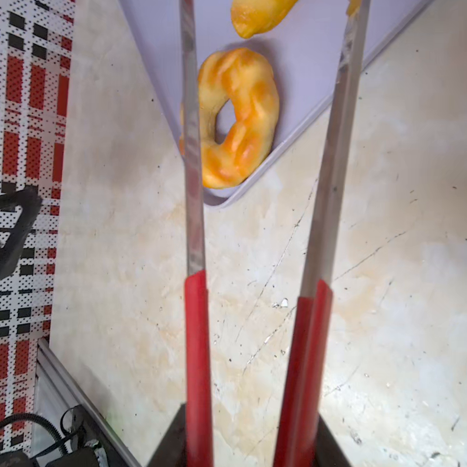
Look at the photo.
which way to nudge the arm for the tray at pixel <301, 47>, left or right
Right.
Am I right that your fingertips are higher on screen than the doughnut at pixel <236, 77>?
Nope.
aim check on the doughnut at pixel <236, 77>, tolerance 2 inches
Nope.
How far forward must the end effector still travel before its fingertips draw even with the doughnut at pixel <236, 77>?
About 19.9 centimetres.
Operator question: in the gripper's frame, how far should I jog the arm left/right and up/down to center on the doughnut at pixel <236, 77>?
Left 0.5 centimetres / up 8.9 centimetres.
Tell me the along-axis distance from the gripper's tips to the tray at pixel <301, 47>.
About 20.5 centimetres.
